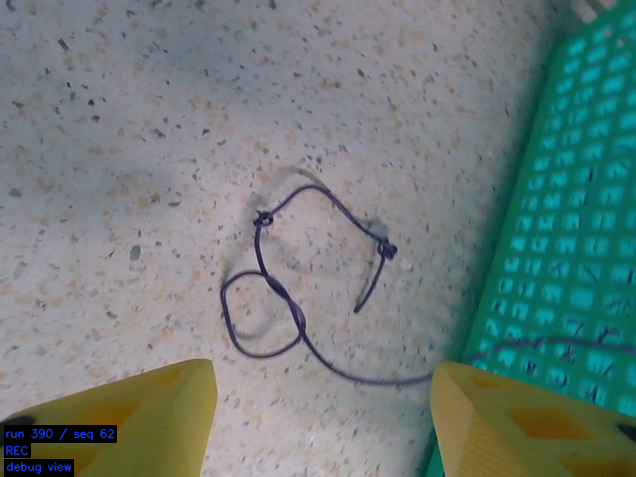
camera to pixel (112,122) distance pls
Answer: about 5.0 inches
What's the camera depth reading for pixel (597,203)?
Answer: about 6.0 inches
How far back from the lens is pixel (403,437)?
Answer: about 7.6 inches
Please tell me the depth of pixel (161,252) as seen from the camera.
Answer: about 5.4 inches
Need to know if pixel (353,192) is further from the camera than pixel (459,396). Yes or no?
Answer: yes
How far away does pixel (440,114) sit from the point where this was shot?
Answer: about 7.3 inches
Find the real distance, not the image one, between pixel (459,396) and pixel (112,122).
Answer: about 5.0 inches
